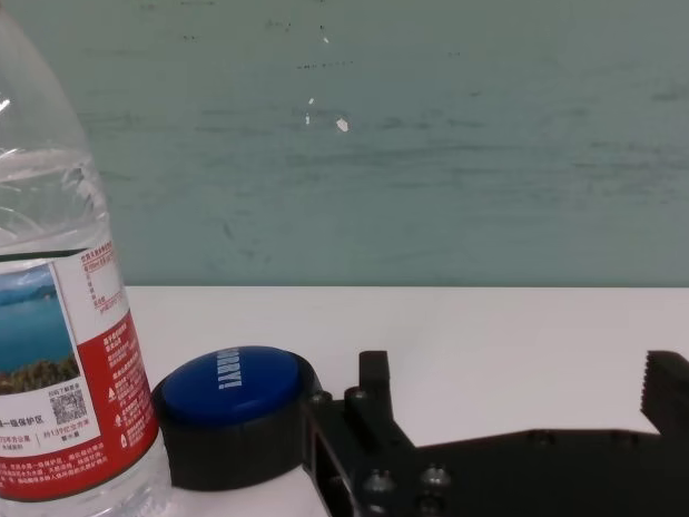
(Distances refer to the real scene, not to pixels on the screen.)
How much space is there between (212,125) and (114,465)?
0.321 m

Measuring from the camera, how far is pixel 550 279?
1.567 feet

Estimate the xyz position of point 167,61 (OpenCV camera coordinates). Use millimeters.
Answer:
(-131, -146, 507)

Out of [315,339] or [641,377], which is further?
[315,339]

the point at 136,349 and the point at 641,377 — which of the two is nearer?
the point at 136,349

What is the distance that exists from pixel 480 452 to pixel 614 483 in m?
0.021

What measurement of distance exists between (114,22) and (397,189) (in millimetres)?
245

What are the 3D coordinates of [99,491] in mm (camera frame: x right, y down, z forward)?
(-88, 84, 245)

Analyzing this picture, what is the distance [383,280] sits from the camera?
516 millimetres

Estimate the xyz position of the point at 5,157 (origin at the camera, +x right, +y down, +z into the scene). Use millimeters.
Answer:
(-106, -31, 215)

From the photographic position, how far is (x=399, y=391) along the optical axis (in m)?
0.361

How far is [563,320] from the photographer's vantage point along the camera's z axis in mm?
424

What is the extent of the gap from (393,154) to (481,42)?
0.094 m

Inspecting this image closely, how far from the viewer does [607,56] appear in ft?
1.382

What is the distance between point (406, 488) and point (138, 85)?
1.578 ft

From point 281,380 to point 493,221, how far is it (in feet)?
0.757

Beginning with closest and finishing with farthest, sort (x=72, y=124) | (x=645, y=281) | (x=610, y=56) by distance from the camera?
1. (x=72, y=124)
2. (x=610, y=56)
3. (x=645, y=281)

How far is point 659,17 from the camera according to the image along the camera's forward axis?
40.6cm

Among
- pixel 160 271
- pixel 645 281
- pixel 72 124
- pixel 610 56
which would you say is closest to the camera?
pixel 72 124

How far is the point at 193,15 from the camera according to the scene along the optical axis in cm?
49.0

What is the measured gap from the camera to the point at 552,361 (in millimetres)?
376

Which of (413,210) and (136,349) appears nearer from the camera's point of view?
(136,349)

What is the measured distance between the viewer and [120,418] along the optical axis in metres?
0.247
